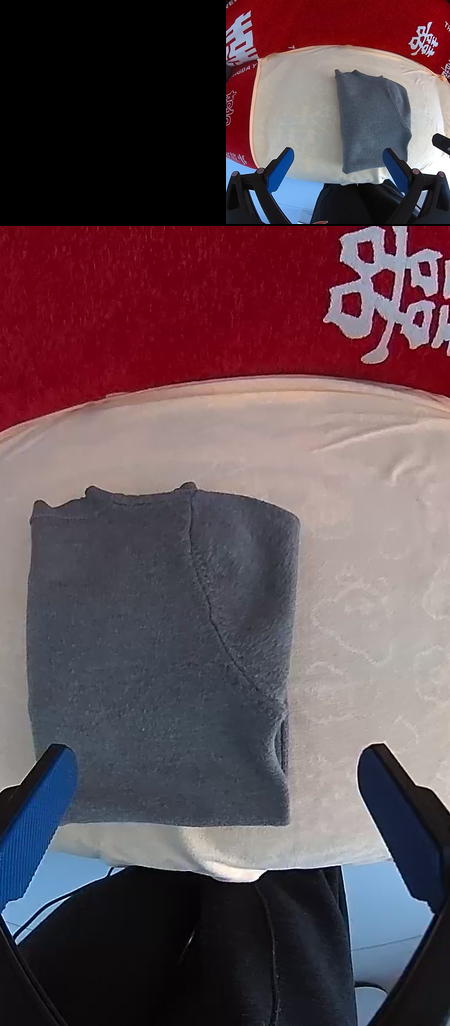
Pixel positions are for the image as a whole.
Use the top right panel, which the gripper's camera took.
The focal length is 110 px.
Q1. What's the camera's distance to the point at column 257, row 65? Roughly is fine.
A1. It's roughly 37 centimeters from the lens.

Q2. please estimate depth for the point at column 285, row 80
Roughly is fine.
A2. Roughly 36 centimeters from the viewpoint.

Q3. in the picture how much farther away the point at column 403, row 104 is than the point at column 396, row 165
Roughly is fine.
A3. 21 centimeters.

Q4. What's the depth to the point at column 336, row 33? Roughly is fine.
A4. I'd estimate 32 centimeters.

